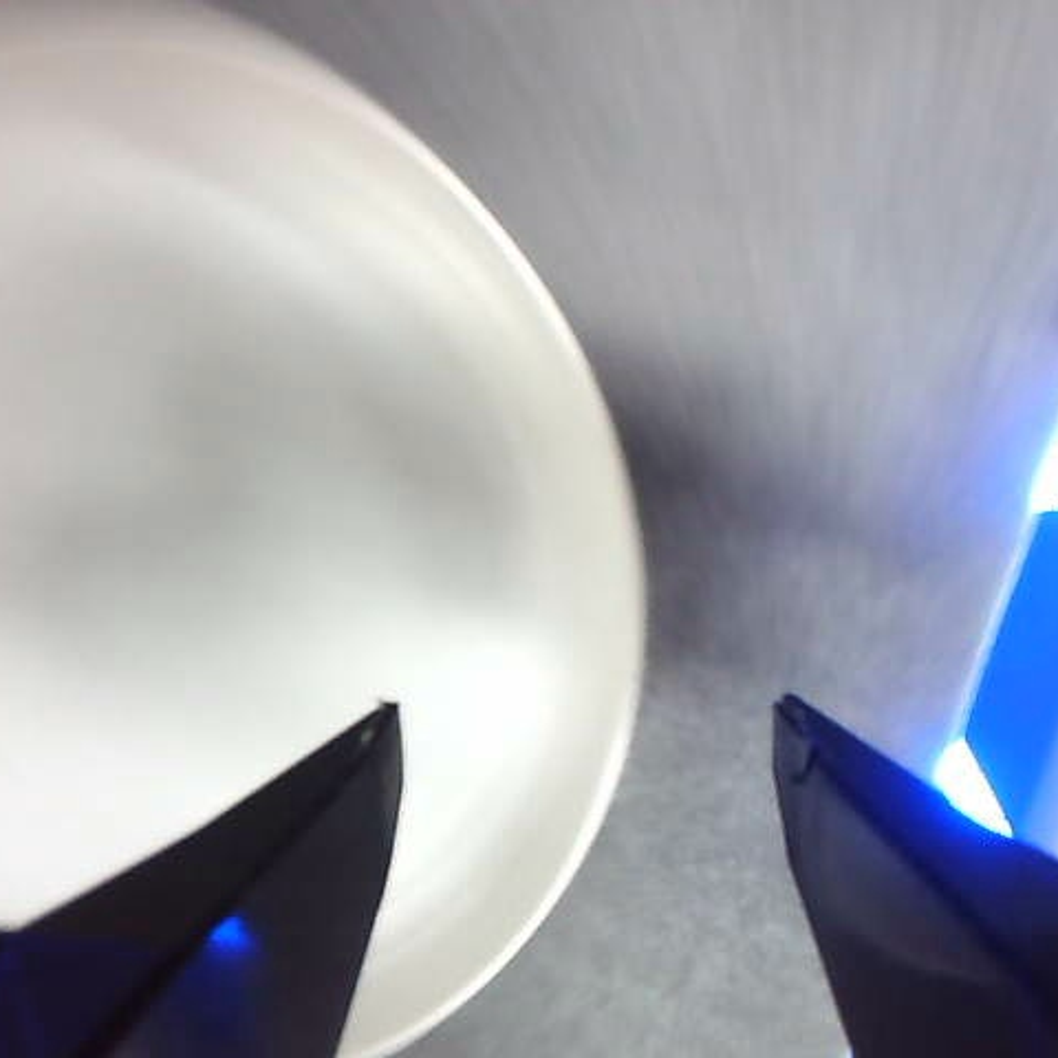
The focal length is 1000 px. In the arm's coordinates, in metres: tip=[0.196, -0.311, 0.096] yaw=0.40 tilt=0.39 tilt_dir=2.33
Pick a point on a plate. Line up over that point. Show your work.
Plate: at (247, 457)
Going straight down, the gripper lands at: (648, 654)
Gap right in the image ~ -0.086 m
Gap up in the image ~ 0.044 m
Image right, in the arm's axes = (cos(yaw), sin(yaw)) = (cos(0.40), sin(0.40)) = (0.921, 0.389)
Image up, in the arm's axes = (-sin(yaw), cos(yaw)) = (-0.389, 0.921)
Move = gap right * image right + gap up * image up = -0.086 * (0.921, 0.389) + 0.044 * (-0.389, 0.921) = (-0.096, 0.007) m
New position = tip + move = (0.196, -0.311) + (-0.096, 0.007) = (0.100, -0.304) m
Distance to move = sqrt((-0.096)**2 + 0.007**2) = 0.096 m
Already lined up (within 0.02 m)? 0.096 >= 0.02, so no
